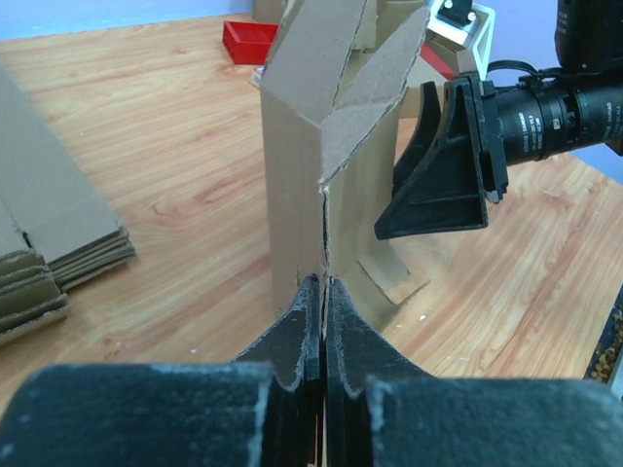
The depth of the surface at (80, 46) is 21in.
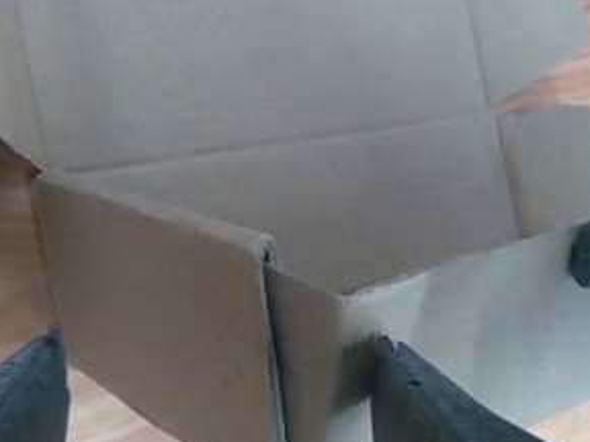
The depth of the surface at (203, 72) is 10in.
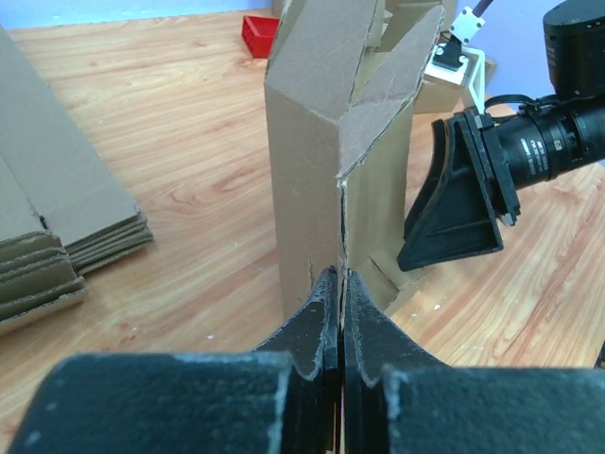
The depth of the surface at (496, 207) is 12in.
